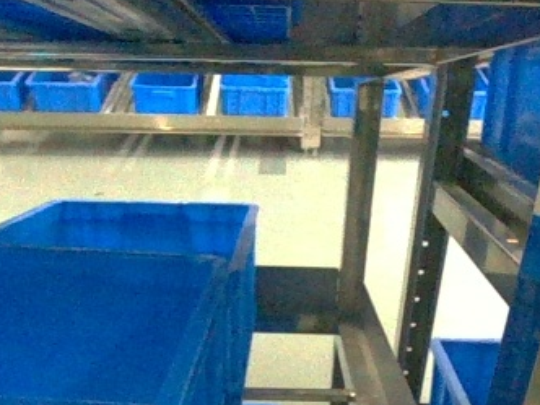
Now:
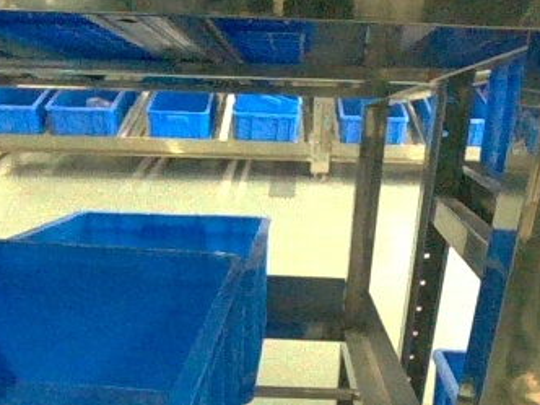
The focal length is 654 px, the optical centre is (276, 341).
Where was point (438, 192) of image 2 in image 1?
[437, 177]
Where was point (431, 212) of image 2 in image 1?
[430, 198]
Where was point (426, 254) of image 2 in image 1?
[425, 242]
